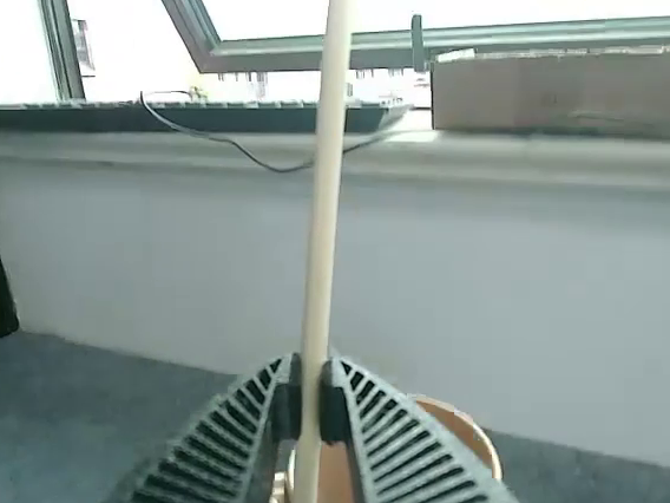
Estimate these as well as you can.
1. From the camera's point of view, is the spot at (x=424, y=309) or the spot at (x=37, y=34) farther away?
spot at (x=37, y=34)
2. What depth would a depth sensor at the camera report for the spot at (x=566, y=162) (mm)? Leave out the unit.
349
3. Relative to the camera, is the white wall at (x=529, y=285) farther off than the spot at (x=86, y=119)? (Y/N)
N
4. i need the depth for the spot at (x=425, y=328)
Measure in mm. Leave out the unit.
469
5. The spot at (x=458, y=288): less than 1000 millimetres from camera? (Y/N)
Y
